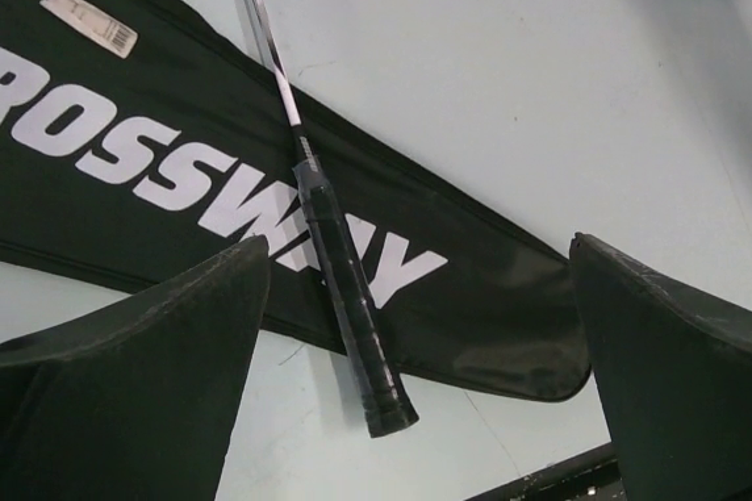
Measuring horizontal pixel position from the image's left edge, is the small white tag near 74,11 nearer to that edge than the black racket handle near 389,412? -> Yes.
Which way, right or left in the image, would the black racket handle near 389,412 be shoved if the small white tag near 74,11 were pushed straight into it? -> Right.
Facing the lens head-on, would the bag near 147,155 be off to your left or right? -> Right.
